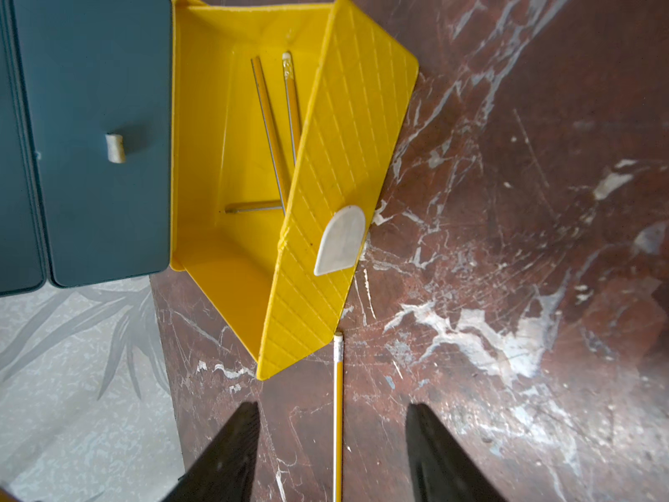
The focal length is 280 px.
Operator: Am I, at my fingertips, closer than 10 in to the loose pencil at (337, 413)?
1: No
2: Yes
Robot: 2
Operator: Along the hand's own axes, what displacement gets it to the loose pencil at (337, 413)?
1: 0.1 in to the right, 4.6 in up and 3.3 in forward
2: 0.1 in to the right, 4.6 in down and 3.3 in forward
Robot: 2
